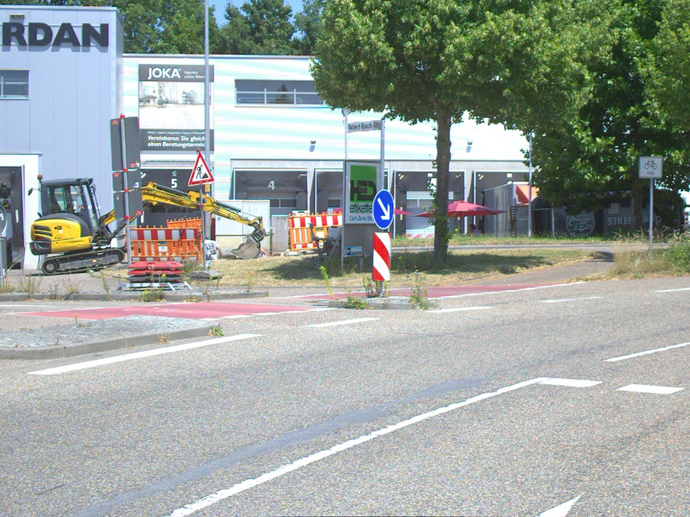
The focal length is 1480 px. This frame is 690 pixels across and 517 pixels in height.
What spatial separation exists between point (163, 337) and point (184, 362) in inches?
65.9

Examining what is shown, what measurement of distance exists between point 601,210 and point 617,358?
3279 cm

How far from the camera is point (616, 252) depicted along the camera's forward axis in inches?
1461

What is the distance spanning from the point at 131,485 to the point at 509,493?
2122 mm

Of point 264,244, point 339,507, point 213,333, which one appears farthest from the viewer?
point 264,244

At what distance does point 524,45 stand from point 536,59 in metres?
0.68

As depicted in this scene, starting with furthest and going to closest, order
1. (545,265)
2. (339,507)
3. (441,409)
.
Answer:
(545,265), (441,409), (339,507)

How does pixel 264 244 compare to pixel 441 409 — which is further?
pixel 264 244

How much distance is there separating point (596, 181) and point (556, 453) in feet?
112

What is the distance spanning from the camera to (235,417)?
11089mm

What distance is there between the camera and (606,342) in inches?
677

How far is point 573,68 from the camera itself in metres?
30.7

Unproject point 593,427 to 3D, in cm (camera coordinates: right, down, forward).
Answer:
(185, 125, 1097)

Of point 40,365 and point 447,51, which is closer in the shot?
point 40,365

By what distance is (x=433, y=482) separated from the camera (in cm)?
857

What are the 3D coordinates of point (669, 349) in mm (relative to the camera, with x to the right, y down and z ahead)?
(3671, 1022, 16675)

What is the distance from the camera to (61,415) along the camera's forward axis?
11078 millimetres

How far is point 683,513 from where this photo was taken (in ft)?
25.8

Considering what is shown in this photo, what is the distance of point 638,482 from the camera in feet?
28.5

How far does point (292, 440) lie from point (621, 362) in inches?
244

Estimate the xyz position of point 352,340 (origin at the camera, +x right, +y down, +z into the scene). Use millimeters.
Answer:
(84, 936, 17045)

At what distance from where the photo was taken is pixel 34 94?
6425cm

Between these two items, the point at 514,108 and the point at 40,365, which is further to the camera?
the point at 514,108
